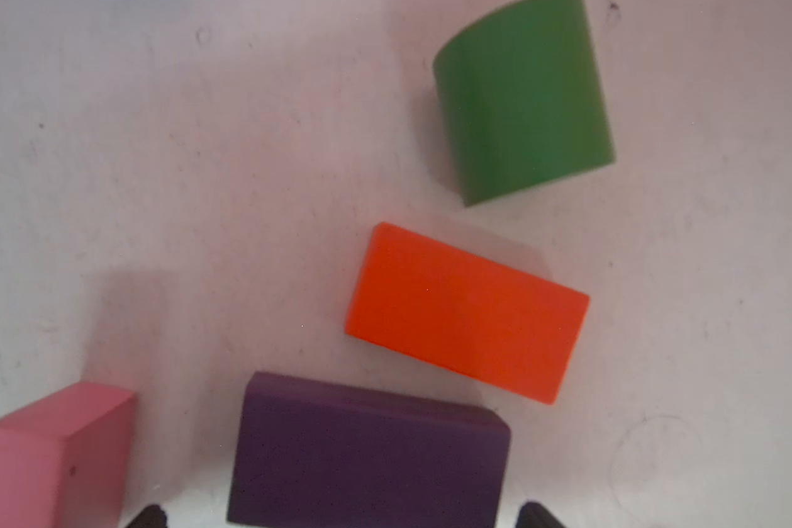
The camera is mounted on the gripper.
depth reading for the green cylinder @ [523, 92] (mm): 78
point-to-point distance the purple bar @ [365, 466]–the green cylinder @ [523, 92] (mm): 80
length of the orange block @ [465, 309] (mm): 52
